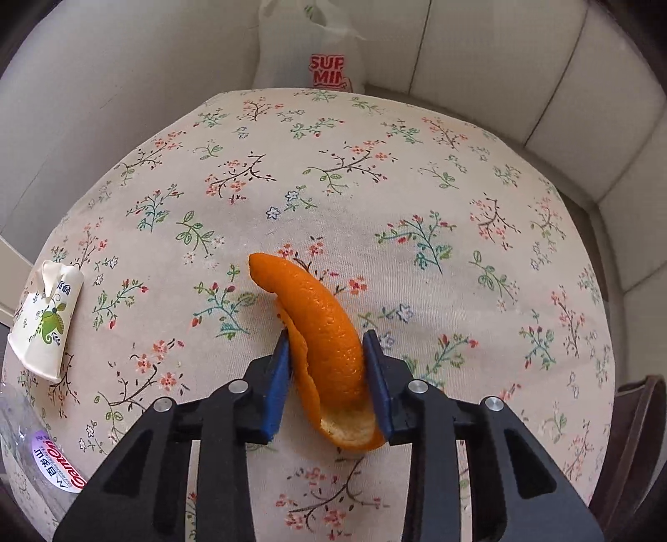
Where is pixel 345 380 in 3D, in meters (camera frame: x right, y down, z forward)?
(0.007, 0.042, 0.097)

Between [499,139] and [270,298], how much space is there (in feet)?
1.050

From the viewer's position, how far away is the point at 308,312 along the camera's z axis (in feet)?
0.354

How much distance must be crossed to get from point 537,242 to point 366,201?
0.157 m

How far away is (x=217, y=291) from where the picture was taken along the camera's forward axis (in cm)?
13.8

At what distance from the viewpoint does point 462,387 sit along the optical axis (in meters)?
0.118

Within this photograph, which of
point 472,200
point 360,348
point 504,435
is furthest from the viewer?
point 472,200

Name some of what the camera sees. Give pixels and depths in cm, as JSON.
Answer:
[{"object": "curved orange peel", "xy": [321, 329], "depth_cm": 10.4}]

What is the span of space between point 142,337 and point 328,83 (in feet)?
2.097

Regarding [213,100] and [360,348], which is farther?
[213,100]

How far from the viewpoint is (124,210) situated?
0.540 feet

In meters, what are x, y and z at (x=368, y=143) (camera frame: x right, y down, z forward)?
(0.035, -0.115, 0.202)

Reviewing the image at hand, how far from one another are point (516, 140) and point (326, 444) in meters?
0.909

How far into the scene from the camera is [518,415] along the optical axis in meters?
0.108

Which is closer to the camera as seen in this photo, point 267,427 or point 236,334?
point 267,427

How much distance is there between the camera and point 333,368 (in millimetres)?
98

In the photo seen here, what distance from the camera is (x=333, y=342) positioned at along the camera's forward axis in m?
0.101

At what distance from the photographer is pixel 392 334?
5.16 inches
